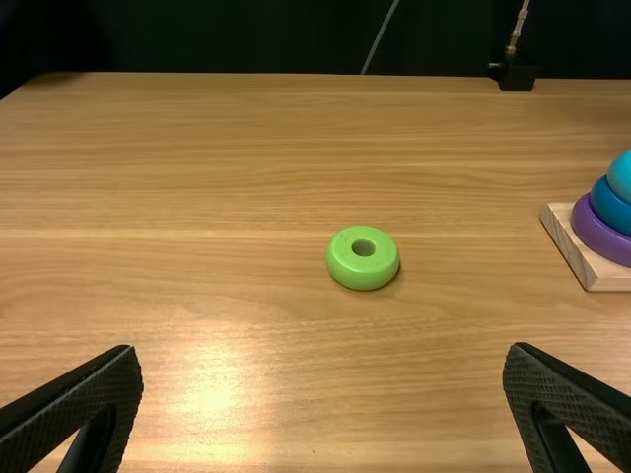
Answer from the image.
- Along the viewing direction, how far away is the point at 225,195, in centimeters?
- 35.1 centimeters, roughly.
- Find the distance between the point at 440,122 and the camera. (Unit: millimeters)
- It's roughly 464 millimeters from the lens.
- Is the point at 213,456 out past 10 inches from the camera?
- no
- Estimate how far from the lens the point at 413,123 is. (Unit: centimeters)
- Roughly 46.1 centimeters from the viewpoint.
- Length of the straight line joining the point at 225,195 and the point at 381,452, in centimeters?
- It's about 24.4 centimeters.
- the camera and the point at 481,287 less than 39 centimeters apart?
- yes
